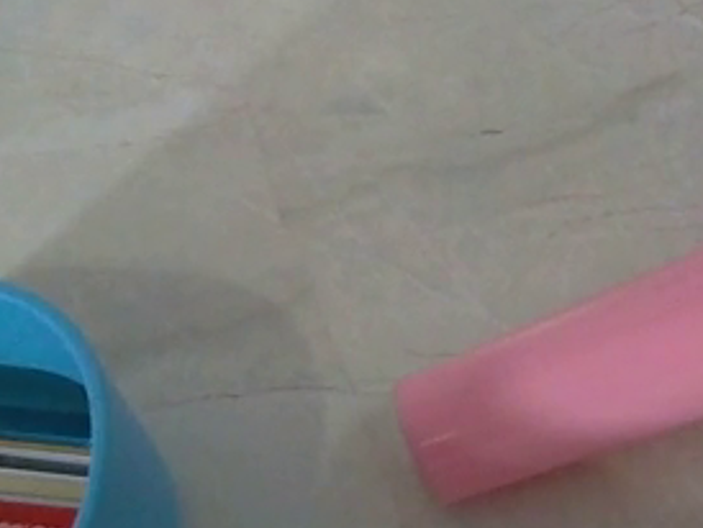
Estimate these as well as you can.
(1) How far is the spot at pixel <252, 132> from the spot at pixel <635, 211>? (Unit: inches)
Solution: 4 inches.
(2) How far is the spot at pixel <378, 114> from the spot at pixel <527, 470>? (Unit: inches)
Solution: 4 inches.
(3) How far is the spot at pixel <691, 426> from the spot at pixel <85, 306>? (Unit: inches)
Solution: 5 inches.
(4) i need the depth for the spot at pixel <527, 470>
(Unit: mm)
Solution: 168 millimeters.
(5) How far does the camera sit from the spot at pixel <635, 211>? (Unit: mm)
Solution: 205 millimeters.
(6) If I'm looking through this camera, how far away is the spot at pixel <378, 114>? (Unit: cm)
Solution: 23 centimeters.
